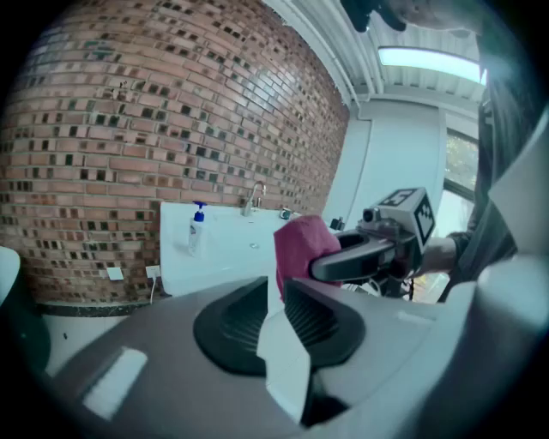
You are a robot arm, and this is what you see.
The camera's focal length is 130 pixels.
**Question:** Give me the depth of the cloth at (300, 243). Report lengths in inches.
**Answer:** It's 5.5 in away.

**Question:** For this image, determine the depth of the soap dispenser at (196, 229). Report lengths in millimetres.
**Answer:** 339 mm, roughly.

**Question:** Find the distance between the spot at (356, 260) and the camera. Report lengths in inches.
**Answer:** I'd estimate 4.8 in.

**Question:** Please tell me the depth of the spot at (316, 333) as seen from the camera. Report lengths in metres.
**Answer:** Around 0.070 m.

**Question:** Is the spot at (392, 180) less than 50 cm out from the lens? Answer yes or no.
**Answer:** No.

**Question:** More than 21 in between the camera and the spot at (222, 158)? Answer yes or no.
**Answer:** Yes.

